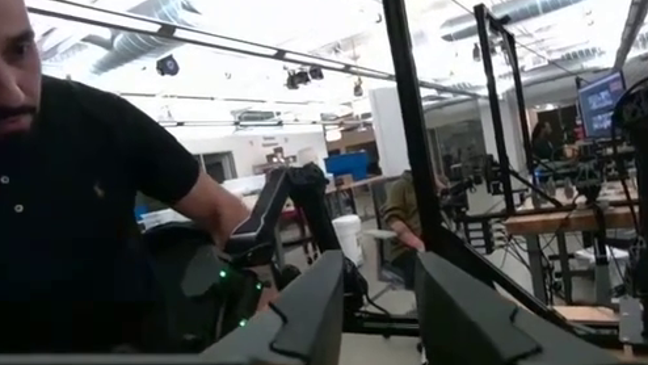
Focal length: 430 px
1. Which is more close to camera, the surface at x=587, y=96 or the surface at x=640, y=353?
The surface at x=640, y=353.
2. Work out how far the dark shirt at pixel x=45, y=188 is from the camera's viewpoint.
Around 55.9 cm.
3. In terms of distance to the camera, which is greater: the surface at x=492, y=285 or the surface at x=5, y=235?
The surface at x=492, y=285.
4. Can you estimate how far the surface at x=500, y=185 is from the dark shirt at pixel x=45, y=188?
Around 216.7 cm.
5. Please tell me the depth of the surface at x=500, y=185 as seen from the camera.
Around 227.7 cm.
6. Could you estimate how far the surface at x=429, y=347 is from the camera?
Around 9.1 cm.
7. The surface at x=580, y=318 — depth?
Around 77.5 cm.
